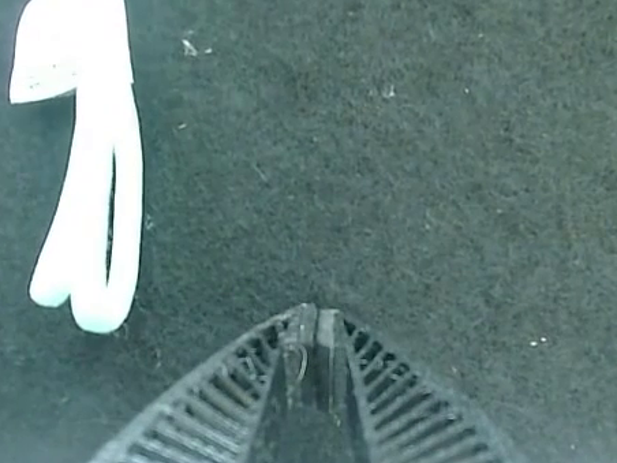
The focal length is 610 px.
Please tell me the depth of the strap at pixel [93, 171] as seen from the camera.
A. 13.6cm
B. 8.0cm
A
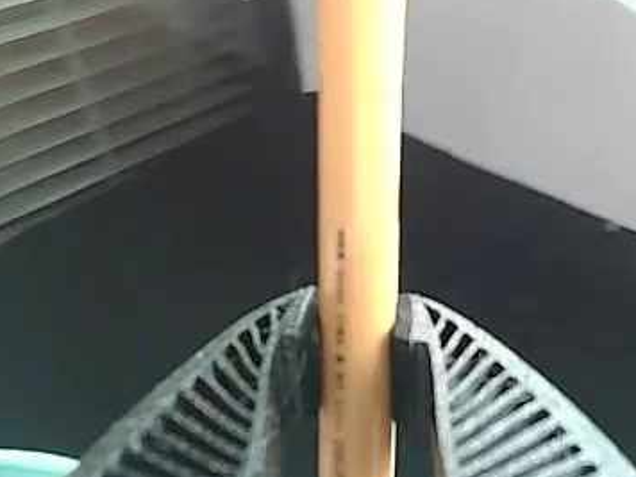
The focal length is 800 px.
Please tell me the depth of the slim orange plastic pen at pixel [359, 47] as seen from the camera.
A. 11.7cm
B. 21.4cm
A
